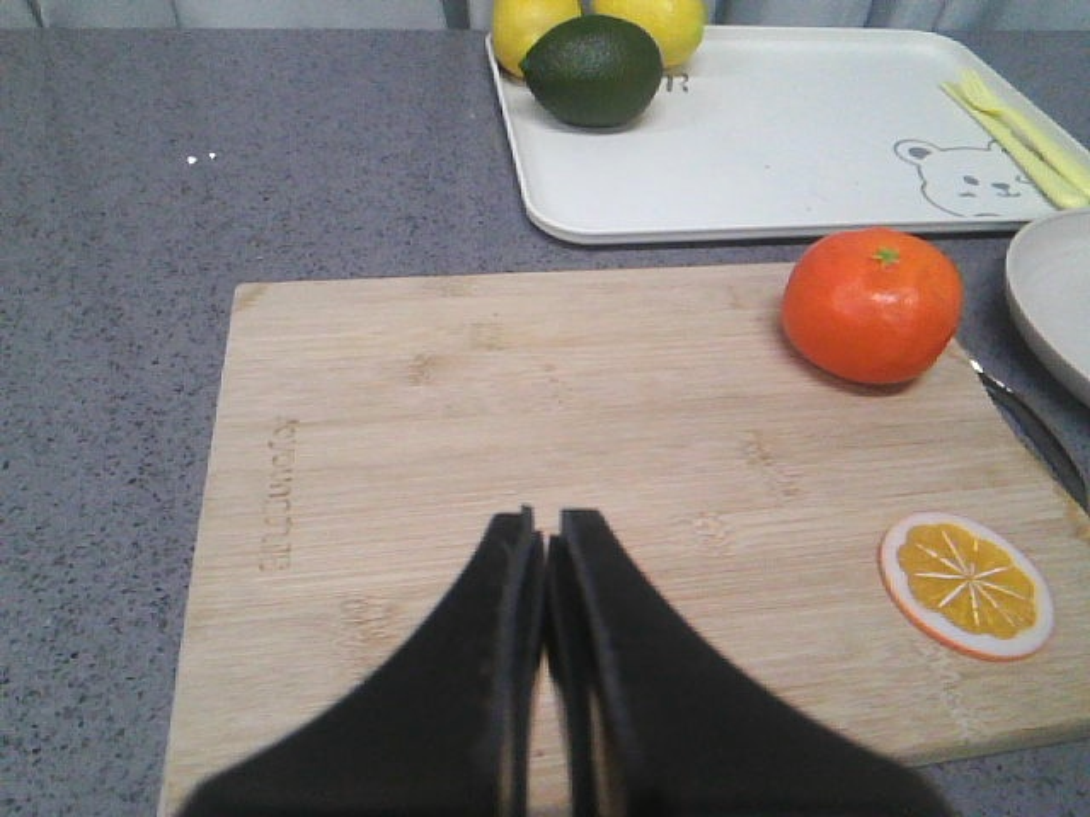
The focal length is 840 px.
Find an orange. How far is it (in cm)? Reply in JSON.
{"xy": [872, 297], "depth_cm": 34.0}
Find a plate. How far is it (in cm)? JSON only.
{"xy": [1049, 247], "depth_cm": 46.8}
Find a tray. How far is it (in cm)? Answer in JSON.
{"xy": [792, 131], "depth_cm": 55.2}
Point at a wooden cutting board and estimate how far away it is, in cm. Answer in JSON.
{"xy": [399, 409], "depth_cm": 33.3}
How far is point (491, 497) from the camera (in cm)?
30.8
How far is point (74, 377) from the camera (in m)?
0.352
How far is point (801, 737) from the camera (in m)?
0.061
